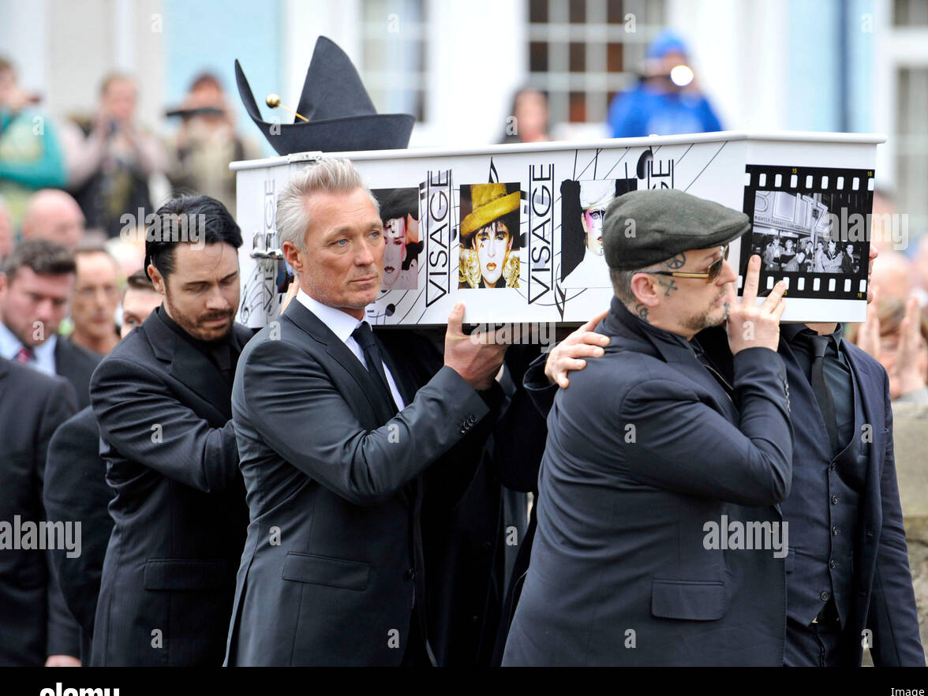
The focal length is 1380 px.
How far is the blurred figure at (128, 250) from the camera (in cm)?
753.9
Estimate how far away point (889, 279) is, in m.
6.867
